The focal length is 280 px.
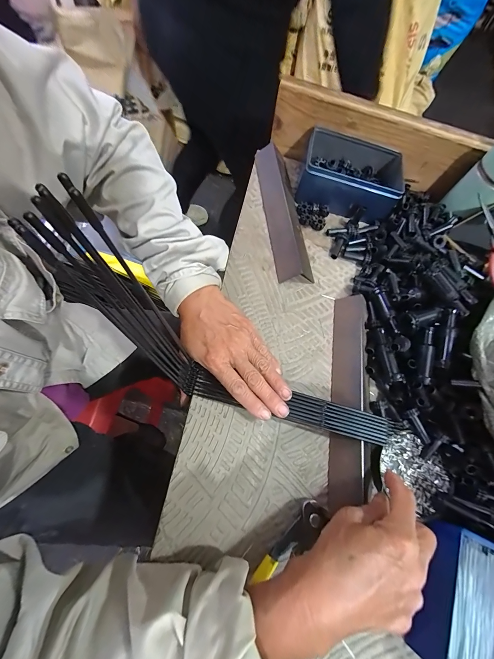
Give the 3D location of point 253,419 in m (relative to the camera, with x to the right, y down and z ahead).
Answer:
(0.007, 0.097, 0.293)

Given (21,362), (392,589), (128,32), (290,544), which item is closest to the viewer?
(392,589)

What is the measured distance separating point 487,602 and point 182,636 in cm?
27.7

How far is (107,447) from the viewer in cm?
48.1

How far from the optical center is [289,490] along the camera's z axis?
0.271 meters

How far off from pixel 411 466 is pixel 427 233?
1.046 ft

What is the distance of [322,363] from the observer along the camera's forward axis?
333 mm

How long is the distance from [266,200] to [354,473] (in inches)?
14.94

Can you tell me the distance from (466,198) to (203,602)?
0.586m

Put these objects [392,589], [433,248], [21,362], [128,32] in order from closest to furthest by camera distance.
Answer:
[392,589] < [21,362] < [433,248] < [128,32]

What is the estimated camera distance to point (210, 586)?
0.181 m

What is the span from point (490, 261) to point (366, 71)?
1.820ft

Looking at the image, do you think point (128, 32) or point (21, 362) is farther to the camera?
point (128, 32)

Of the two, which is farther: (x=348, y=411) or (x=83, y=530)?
(x=83, y=530)

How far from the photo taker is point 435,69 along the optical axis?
1703mm

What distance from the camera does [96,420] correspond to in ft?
1.876

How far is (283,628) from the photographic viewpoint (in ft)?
0.547

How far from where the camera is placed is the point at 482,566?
0.247 meters

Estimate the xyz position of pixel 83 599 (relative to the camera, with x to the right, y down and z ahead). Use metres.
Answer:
(-0.115, 0.190, 0.191)

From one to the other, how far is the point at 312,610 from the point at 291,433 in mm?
142

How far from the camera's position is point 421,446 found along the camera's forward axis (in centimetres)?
29.7

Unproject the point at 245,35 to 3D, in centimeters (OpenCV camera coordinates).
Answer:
(-0.1, -55.9, 54.4)

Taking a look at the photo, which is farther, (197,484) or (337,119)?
(337,119)
